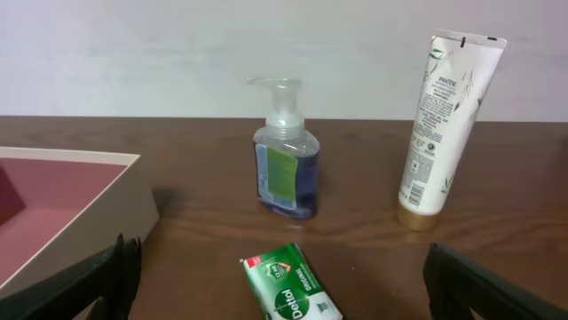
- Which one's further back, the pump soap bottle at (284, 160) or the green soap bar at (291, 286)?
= pump soap bottle
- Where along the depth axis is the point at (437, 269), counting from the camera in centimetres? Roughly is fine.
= 9
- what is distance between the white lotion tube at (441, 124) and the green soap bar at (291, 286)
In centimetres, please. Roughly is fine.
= 20
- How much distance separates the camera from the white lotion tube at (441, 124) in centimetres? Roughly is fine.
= 27
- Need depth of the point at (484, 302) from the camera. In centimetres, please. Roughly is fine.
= 7
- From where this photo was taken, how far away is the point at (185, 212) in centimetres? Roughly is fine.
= 37
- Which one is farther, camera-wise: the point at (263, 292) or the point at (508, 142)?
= point at (508, 142)
